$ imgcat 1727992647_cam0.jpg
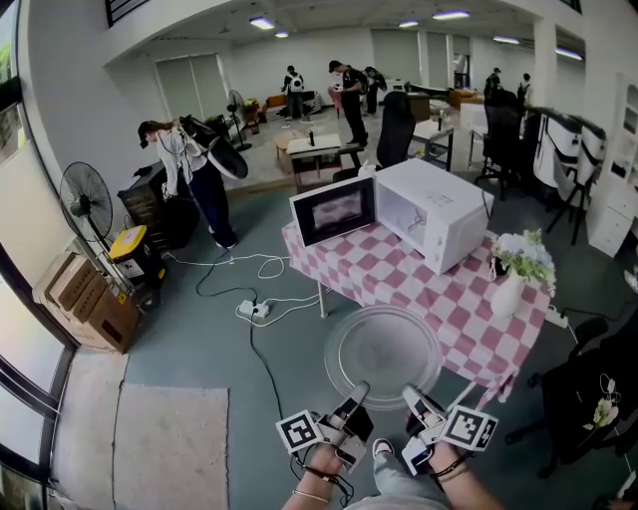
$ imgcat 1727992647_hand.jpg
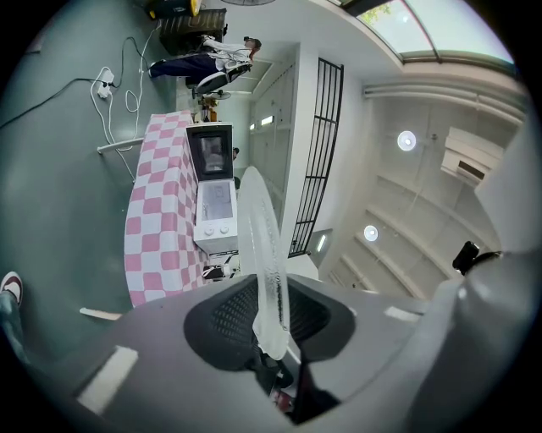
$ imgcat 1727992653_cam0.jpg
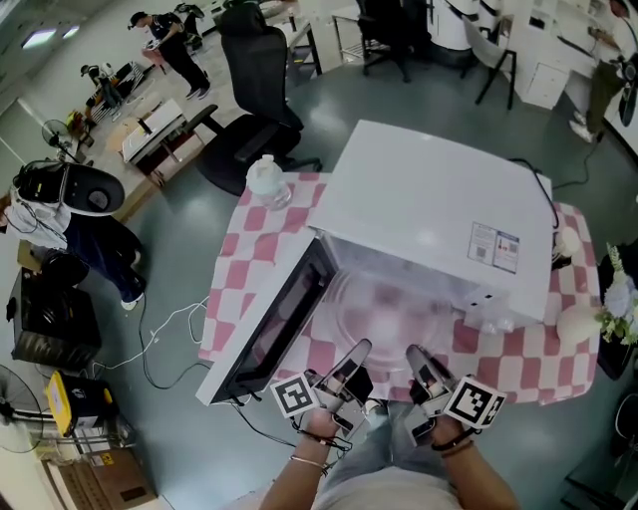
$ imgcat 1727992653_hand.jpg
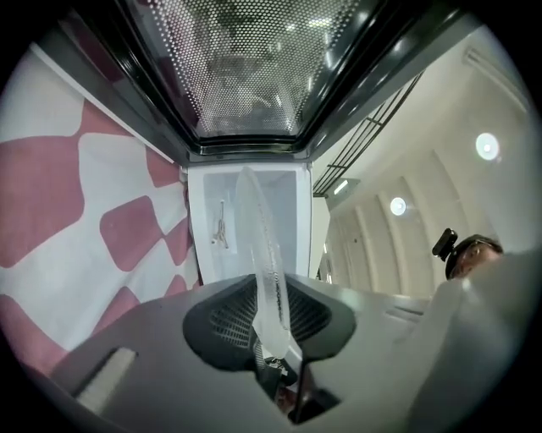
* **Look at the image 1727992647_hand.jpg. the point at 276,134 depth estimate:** 3.2 m
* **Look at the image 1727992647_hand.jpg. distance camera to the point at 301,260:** 4.4 m
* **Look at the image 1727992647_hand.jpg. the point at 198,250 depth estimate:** 0.7 m
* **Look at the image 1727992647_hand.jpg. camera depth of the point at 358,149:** 3.1 m
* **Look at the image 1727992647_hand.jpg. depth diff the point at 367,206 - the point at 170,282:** 3.7 m
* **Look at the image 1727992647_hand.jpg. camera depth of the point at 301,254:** 4.8 m
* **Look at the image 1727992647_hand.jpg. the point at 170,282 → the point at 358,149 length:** 4.6 m
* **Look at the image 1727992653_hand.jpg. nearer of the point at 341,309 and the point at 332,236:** The point at 341,309
